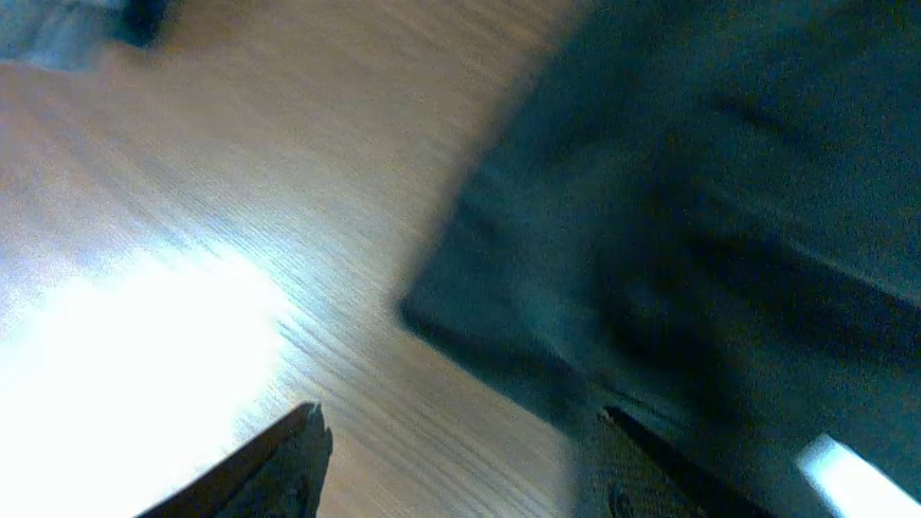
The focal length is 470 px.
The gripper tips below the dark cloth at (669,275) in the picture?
yes
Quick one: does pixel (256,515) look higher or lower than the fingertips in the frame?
lower
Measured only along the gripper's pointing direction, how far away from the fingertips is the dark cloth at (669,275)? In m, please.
roughly 0.083 metres
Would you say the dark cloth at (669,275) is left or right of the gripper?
right
